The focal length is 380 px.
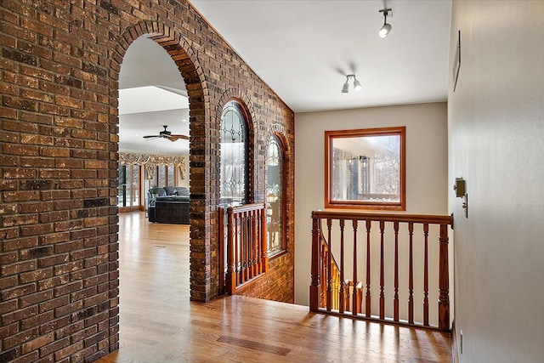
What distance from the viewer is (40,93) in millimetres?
2221

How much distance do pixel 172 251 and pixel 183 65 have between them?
3.89m

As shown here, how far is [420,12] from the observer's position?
3.54m

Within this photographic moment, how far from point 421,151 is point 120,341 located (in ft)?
16.2

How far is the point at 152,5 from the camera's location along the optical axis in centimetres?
317

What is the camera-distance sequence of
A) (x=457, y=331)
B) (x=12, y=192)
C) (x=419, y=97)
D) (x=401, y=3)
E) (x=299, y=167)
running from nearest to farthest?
(x=12, y=192), (x=457, y=331), (x=401, y=3), (x=419, y=97), (x=299, y=167)

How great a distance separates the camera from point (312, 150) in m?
6.66

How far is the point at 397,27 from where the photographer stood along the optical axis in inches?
150

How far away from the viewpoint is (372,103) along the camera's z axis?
6.06m

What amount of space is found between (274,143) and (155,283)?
2.87m

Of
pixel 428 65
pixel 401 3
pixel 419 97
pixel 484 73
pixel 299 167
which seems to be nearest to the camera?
pixel 484 73

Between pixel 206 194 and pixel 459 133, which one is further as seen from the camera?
pixel 206 194

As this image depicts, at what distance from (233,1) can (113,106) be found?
1613 mm

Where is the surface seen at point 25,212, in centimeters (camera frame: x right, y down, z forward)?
(-139, 18, 214)

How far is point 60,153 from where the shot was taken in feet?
7.69

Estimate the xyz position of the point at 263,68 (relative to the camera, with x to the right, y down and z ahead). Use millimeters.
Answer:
(-117, -1478, 4984)

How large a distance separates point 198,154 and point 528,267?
3.44m

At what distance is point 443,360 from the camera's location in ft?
8.44

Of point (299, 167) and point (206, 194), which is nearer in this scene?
point (206, 194)

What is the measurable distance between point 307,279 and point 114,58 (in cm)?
497

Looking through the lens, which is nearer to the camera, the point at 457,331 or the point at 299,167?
the point at 457,331

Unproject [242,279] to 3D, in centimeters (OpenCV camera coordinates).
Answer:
(-34, 115, 448)

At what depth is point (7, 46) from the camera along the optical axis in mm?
2043
